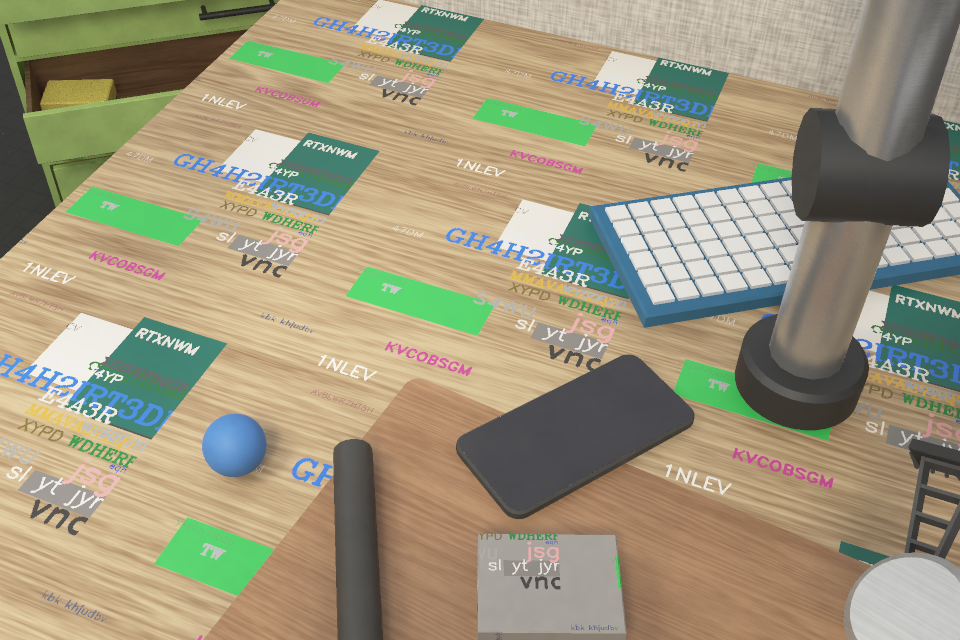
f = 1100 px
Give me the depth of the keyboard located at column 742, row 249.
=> around 840 millimetres
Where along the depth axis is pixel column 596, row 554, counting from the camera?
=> around 631 millimetres
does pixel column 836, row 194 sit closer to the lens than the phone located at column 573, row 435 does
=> yes
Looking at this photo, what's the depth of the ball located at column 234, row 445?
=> around 674 millimetres
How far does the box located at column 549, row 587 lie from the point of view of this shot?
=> around 615 millimetres
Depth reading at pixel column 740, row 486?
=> around 702 millimetres
